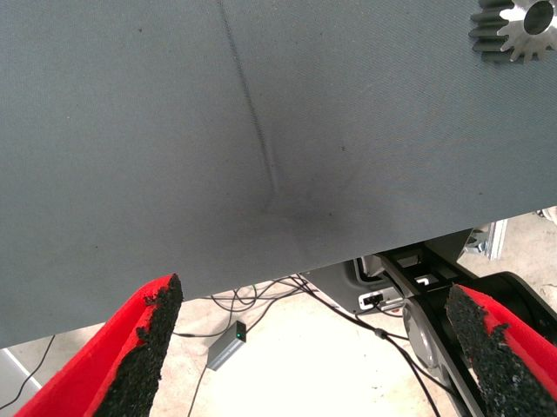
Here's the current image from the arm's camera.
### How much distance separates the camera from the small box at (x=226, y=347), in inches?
Approximately 50.5 in

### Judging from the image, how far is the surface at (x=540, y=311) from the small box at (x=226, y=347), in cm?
Approximately 106.7 cm

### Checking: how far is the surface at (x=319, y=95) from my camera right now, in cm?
Approximately 19.0 cm

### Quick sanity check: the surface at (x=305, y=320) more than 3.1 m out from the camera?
No

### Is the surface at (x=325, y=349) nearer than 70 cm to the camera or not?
No

